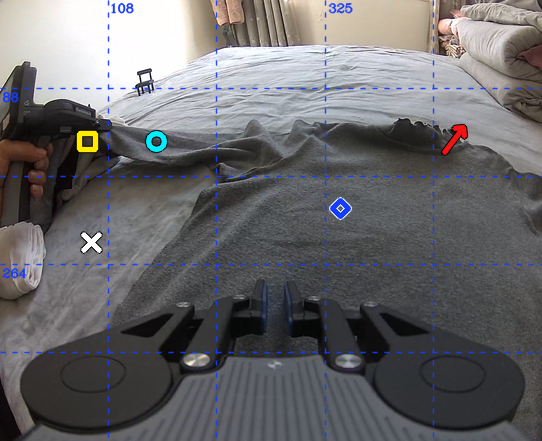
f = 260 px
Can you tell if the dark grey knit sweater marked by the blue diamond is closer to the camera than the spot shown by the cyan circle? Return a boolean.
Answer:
True
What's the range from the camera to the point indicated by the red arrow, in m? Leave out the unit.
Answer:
0.315
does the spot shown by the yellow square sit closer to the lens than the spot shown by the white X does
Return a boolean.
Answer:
False
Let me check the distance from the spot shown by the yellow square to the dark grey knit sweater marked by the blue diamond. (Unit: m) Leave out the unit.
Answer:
0.401
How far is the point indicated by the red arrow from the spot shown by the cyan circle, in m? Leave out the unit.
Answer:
0.486
